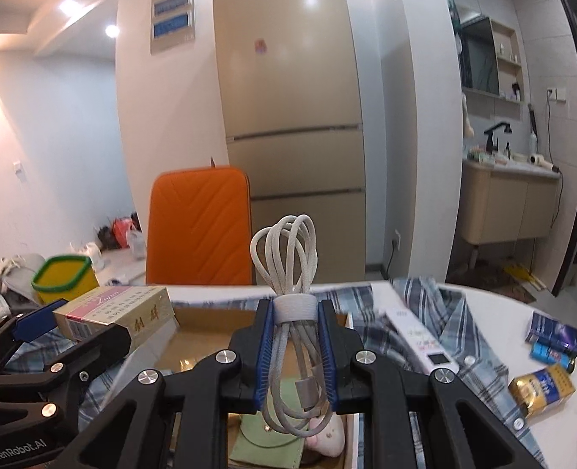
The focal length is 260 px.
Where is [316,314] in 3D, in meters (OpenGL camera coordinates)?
(0.013, -0.037, -0.115)

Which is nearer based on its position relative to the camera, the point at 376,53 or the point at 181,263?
the point at 181,263

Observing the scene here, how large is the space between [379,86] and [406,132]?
1.412 ft

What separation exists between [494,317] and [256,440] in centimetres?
34.7

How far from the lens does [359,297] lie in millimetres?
373

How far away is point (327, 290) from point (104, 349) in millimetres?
340

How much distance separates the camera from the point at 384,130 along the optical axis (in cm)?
135.3

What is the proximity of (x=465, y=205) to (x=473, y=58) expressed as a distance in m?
1.105

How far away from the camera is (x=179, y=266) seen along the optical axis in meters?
0.660

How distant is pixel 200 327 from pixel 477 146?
175.5 centimetres

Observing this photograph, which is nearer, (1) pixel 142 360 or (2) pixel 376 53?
(1) pixel 142 360

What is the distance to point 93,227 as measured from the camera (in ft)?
7.967

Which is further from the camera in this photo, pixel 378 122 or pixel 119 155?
pixel 119 155

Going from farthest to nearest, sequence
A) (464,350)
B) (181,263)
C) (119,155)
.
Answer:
1. (119,155)
2. (181,263)
3. (464,350)

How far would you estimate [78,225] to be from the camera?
2.192 meters

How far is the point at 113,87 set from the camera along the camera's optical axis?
2.399 metres

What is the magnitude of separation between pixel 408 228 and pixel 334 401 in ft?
4.098

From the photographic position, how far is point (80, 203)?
7.267ft

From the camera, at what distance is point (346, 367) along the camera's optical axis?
0.074 m

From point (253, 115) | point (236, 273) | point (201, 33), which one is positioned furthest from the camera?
point (201, 33)

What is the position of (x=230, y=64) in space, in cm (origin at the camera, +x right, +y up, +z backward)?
(-22.1, 63.7, -80.6)

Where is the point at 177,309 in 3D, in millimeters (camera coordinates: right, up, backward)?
(-151, -100, -319)

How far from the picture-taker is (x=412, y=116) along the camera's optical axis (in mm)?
948
